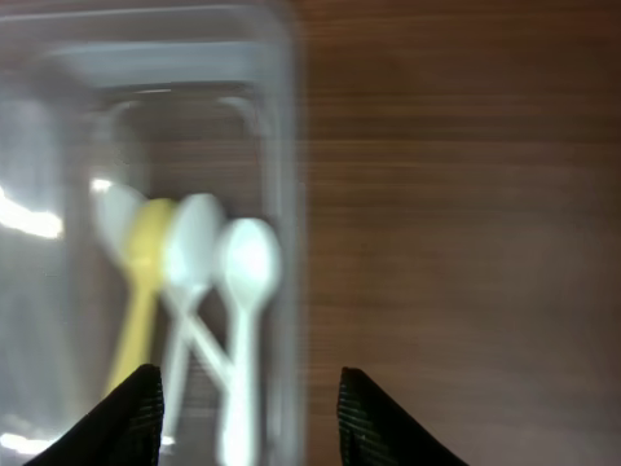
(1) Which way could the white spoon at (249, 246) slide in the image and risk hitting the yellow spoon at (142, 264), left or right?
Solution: Left
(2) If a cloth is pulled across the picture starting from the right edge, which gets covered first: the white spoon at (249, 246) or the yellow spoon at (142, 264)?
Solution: The white spoon
